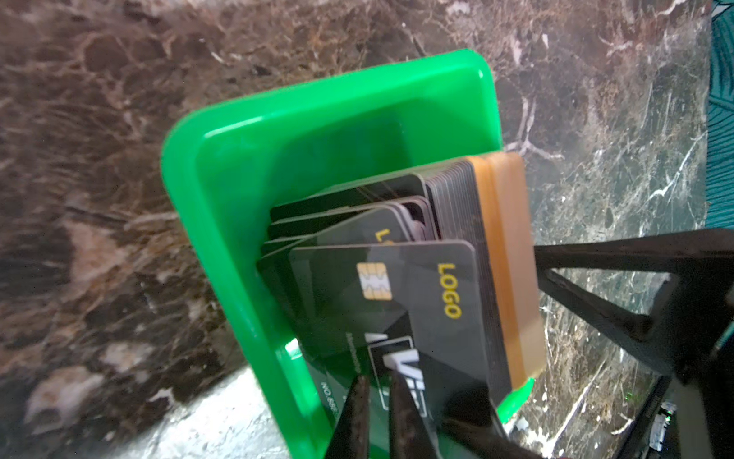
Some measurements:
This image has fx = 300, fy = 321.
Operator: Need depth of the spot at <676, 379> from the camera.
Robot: I'd estimate 0.13m.
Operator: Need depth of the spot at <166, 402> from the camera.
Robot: I'd estimate 0.10m.
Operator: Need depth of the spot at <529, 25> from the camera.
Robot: I'd estimate 0.17m.
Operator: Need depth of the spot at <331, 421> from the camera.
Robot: I'd estimate 0.11m.
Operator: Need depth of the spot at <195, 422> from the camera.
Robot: I'd estimate 0.10m.
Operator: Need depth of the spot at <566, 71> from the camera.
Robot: I'd estimate 0.19m.
